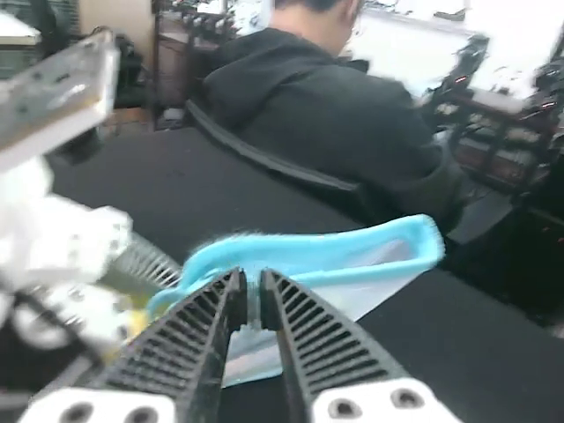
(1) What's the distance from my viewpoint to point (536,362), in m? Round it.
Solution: 0.39
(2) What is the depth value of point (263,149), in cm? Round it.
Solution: 69
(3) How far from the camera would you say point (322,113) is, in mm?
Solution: 629
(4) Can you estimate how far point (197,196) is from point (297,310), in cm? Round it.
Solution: 46
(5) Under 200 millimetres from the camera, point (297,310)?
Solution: yes
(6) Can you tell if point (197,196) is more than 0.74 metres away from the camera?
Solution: no
